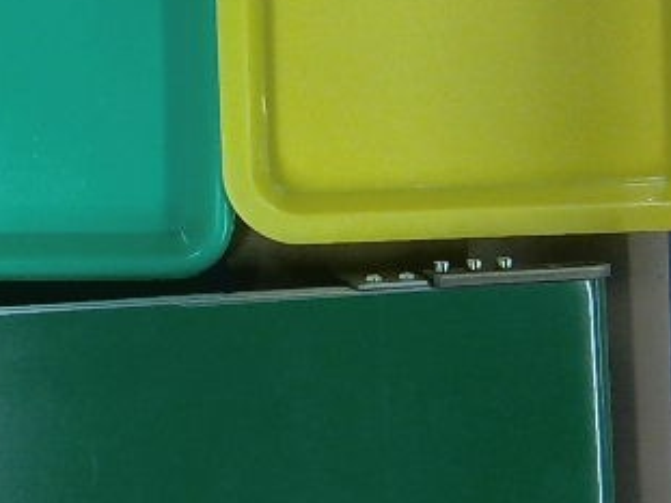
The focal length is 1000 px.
Question: I'd like the distance from the camera to the spot at (398, 223). Tell me briefly.
Answer: Roughly 487 mm.

Question: I'd like the distance from the camera to the spot at (85, 247). Tell me briefly.
Answer: Roughly 483 mm.

Question: I'd like the distance from the camera to the spot at (257, 422). Tell me briefly.
Answer: Roughly 443 mm.

